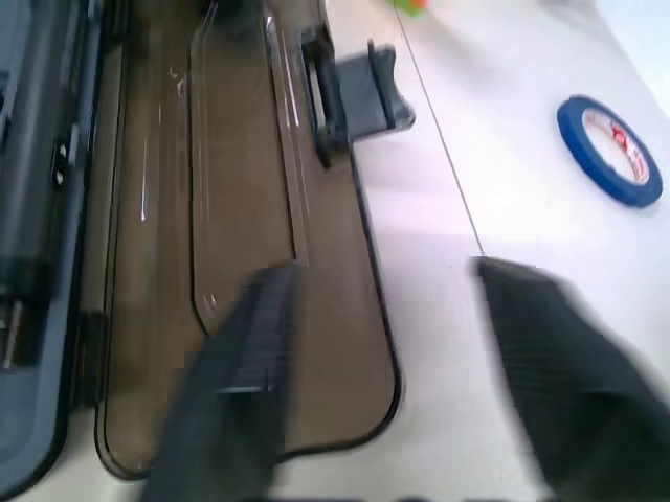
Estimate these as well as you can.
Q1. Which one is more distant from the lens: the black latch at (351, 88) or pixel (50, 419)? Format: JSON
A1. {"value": "black latch at (351, 88)"}

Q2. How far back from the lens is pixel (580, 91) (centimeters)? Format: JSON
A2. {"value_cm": 41.8}

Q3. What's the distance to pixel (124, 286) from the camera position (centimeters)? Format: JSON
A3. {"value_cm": 14.1}

